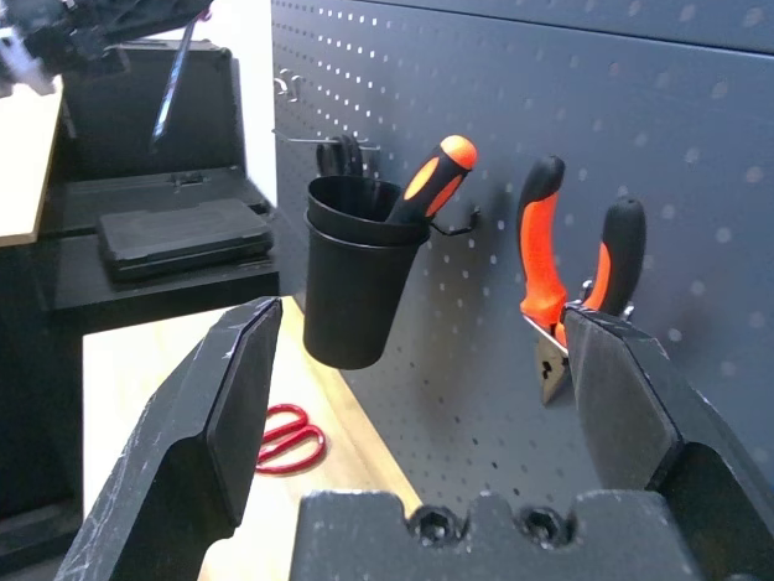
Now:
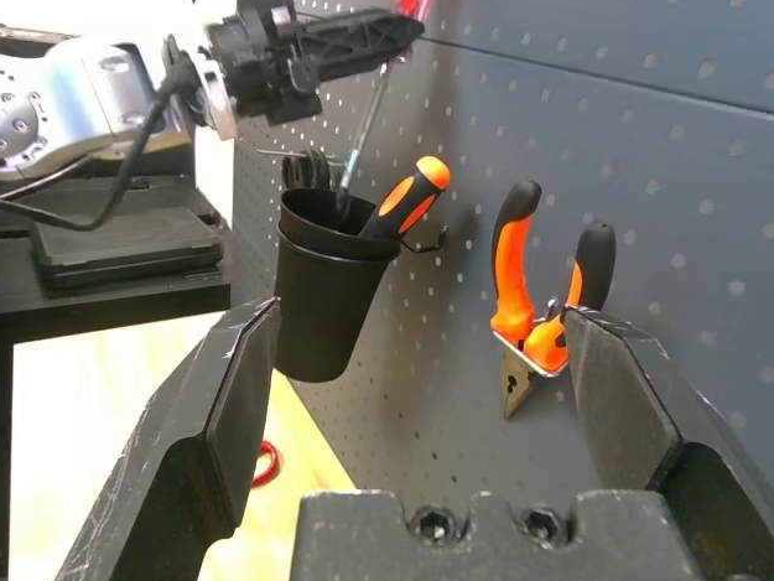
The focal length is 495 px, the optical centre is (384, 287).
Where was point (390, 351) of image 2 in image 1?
[429, 335]
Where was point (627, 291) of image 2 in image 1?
[667, 270]
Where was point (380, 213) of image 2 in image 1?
[406, 197]
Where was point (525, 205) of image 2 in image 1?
[547, 183]
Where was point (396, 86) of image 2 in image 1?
[423, 63]
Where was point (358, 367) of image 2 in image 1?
[398, 352]
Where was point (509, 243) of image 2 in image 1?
[533, 224]
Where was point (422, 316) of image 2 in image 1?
[458, 300]
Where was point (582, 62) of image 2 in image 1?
[613, 22]
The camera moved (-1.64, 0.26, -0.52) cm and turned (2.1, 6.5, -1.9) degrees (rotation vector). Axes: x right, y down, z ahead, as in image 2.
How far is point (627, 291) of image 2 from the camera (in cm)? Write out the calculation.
Match in image 1: (667, 270)
Lens distortion: small
Corrected for the turn = (667, 270) rotated by (-2.1, -6.5, 1.9) degrees = (597, 297)
Parallax in x = 597 − 627 = -30 px
Pixels from centre = 597 − 384 = 213 px
Depth = (focal length × move right − pixels from centre × move ahead) / parallax = (495 × (-1.64) − 213 × (-0.52)) / (-30) = (-811.8 − (-110.76)) / (-30) = -701.04 / (-30) = 23.4 cm
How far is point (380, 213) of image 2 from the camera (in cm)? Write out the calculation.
Match in image 1: (406, 197)
Lens distortion: small
Corrected for the turn = (406, 197) rotated by (-2.1, -6.5, 1.9) degrees = (352, 215)
Parallax in x = 352 − 380 = -28 px
Pixels from centre = 352 − 384 = -32 px
Depth = (focal length × move right − pixels from centre × move ahead) / parallax = (495 × (-1.64) − (-32) × (-0.52)) / (-28) = (-811.8 − 16.64) / (-28) = -828.44 / (-28) = 29.6 cm
